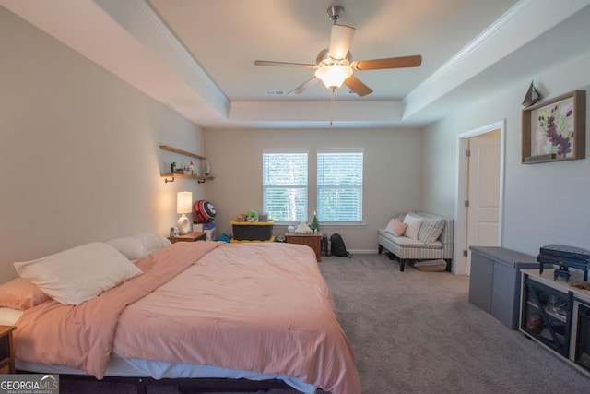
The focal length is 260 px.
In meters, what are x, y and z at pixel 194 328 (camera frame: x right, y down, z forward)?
(-0.55, 0.72, 1.42)

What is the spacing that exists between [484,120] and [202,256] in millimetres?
3906

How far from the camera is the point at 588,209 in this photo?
216 cm

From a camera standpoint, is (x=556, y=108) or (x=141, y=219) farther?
(x=141, y=219)

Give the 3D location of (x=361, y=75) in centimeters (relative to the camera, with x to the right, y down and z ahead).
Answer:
(89, -162, 346)

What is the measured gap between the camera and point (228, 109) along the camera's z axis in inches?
178

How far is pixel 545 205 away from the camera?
100 inches

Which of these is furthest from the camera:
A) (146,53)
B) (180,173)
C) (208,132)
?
(208,132)

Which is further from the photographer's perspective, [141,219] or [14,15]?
[141,219]

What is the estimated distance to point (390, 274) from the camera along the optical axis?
4.03 meters

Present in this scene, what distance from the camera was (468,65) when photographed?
2.80 meters

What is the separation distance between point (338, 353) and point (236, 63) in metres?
3.13

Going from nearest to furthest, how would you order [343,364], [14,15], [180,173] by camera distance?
[343,364], [14,15], [180,173]

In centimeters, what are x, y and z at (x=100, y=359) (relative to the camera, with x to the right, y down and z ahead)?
(-103, 86, 138)

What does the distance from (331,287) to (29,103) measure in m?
3.47

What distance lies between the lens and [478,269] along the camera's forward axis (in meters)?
2.95

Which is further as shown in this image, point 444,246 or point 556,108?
point 444,246

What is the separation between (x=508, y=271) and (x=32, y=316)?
12.3 feet

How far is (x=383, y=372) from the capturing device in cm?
191

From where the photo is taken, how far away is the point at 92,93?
2436mm

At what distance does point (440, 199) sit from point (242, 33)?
4.01 meters

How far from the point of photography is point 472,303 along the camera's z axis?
3.02 m

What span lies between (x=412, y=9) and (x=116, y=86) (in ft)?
9.64
